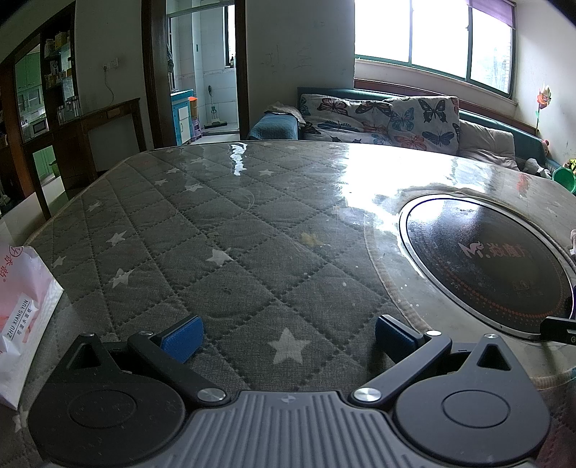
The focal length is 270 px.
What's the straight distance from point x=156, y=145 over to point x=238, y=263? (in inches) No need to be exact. ~90 inches.
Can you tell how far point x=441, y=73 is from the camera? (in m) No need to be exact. ~1.94 meters.
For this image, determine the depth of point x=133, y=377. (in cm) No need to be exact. ~6 centimeters.
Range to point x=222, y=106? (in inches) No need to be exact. ~144 inches.
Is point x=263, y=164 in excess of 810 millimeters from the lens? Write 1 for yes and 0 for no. 0
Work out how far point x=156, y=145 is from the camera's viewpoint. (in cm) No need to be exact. ~196 centimeters.
